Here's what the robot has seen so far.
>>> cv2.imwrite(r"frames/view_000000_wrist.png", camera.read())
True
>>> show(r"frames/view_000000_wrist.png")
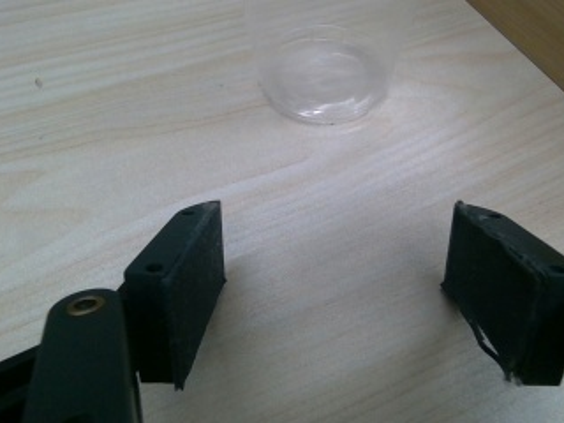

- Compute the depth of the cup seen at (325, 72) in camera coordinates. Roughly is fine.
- around 15 cm
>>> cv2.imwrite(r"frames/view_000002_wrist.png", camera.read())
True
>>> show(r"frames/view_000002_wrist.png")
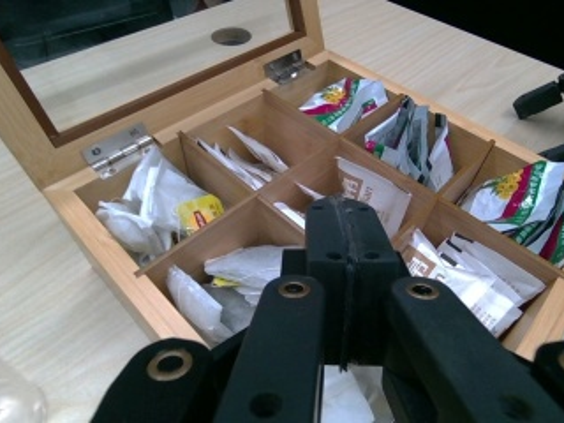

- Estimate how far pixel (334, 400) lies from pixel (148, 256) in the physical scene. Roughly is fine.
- around 11 cm
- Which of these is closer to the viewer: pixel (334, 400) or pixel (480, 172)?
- pixel (334, 400)
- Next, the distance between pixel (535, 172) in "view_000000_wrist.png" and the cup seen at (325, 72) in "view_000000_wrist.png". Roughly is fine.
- around 8 cm
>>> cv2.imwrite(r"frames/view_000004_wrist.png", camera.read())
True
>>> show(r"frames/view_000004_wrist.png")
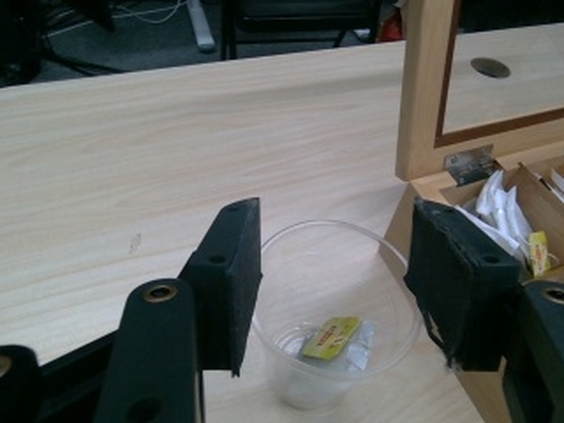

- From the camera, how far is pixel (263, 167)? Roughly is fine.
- around 33 cm
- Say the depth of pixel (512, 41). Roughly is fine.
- around 21 cm
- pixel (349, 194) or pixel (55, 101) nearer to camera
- pixel (349, 194)
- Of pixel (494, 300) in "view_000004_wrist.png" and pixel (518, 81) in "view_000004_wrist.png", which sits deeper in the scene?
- pixel (518, 81) in "view_000004_wrist.png"
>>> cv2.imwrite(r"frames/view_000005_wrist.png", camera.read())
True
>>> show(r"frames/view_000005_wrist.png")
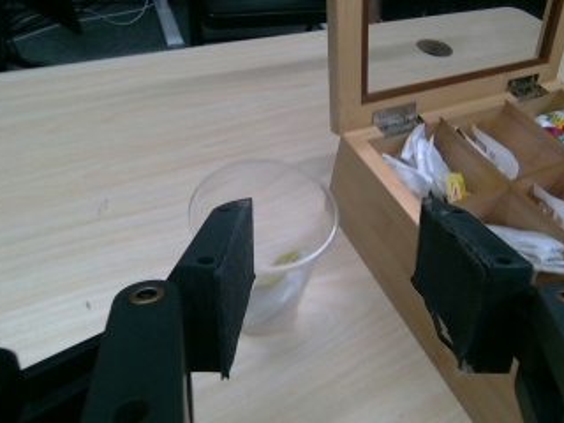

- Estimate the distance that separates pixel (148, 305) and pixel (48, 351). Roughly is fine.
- around 21 cm
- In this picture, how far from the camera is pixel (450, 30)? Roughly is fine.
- around 27 cm
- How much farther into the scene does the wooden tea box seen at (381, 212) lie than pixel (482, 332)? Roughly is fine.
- around 17 cm
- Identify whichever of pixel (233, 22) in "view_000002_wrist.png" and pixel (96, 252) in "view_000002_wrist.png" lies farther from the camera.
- pixel (233, 22) in "view_000002_wrist.png"
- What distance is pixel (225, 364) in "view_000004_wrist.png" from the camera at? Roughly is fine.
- around 8 cm
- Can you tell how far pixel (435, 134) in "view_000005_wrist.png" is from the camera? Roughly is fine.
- around 28 cm
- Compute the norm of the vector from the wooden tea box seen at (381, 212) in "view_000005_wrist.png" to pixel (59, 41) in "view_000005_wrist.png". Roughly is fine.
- around 194 cm
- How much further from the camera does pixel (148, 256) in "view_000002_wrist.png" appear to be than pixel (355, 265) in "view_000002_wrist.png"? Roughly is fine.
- around 12 cm
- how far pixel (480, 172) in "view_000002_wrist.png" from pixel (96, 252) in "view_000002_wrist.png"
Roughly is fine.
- around 23 cm
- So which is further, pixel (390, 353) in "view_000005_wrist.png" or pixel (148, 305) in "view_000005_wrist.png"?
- pixel (390, 353) in "view_000005_wrist.png"
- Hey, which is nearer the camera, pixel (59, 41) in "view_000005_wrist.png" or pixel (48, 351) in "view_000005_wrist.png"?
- pixel (48, 351) in "view_000005_wrist.png"
